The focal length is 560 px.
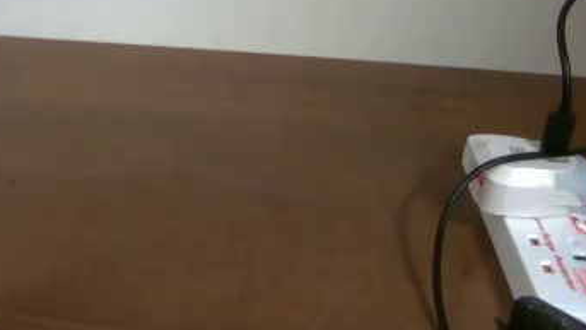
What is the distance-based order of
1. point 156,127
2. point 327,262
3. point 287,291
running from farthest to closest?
point 156,127 → point 327,262 → point 287,291

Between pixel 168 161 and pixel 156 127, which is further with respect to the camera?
pixel 156 127

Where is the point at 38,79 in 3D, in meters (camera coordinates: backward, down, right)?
(-0.529, -0.085, -0.255)

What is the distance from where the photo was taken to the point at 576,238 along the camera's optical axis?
1.161ft

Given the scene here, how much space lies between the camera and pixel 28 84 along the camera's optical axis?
1.696 feet

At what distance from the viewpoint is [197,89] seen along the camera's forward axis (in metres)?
0.538

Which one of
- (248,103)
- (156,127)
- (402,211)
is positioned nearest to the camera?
(402,211)

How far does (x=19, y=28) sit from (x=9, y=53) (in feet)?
0.169

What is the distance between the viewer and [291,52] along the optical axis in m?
0.622

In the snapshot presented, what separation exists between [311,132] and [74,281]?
0.784 ft

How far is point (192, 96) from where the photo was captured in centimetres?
52.3

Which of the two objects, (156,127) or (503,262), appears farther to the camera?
(156,127)

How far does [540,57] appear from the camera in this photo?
622mm

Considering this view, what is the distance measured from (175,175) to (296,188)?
3.63 inches

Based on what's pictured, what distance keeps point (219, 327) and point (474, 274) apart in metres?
0.161

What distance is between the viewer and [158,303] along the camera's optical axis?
31.5 centimetres

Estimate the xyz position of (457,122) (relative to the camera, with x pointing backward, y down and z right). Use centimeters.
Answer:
(-52.2, -4.0, 14.9)

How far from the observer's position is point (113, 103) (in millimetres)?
502

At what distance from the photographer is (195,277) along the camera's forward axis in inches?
13.14

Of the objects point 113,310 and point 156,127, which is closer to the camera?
point 113,310

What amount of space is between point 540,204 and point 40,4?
21.15 inches

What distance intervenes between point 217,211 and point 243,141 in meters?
0.095

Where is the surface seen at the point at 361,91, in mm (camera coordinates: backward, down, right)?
(-562, -75, 67)
